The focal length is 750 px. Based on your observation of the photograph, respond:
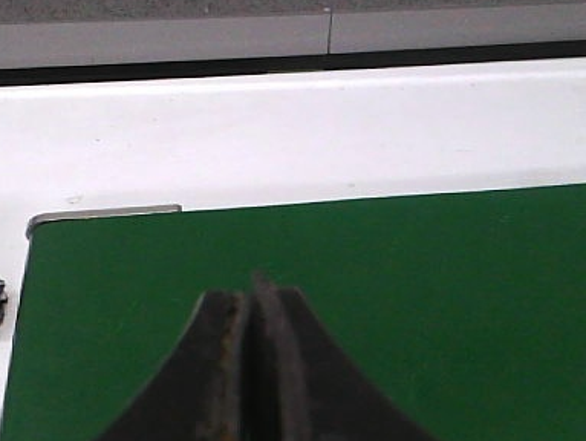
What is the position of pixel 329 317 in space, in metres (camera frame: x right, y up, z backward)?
(0.016, -0.044, -0.346)

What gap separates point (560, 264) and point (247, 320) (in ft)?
0.995

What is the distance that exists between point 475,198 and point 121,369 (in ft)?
0.646

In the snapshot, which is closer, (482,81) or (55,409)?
(55,409)

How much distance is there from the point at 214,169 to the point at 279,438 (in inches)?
16.82

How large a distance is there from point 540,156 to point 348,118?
0.131 m

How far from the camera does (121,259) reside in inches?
14.46

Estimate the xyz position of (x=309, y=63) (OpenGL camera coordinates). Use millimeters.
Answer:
(13, 119, -566)

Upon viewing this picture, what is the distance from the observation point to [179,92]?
547 mm

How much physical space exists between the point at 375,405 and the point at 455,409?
0.261 metres

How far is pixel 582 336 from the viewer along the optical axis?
1.137 feet

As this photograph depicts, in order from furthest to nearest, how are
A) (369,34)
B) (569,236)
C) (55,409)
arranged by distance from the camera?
(369,34), (569,236), (55,409)

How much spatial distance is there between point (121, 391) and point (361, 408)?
0.879 ft

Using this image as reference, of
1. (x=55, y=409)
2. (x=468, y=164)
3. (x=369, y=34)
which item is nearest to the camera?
(x=55, y=409)

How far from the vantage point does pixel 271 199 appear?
1.589ft

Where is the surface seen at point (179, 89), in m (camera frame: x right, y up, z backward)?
(-0.084, 0.097, -0.550)

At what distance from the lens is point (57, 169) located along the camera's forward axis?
19.51 inches

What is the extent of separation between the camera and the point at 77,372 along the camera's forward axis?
329mm

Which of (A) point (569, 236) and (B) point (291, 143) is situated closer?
(A) point (569, 236)

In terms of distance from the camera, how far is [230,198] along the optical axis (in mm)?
484

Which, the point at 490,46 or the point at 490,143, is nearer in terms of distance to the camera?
the point at 490,143

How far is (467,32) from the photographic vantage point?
0.560 m

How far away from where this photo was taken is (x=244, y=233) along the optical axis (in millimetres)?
379
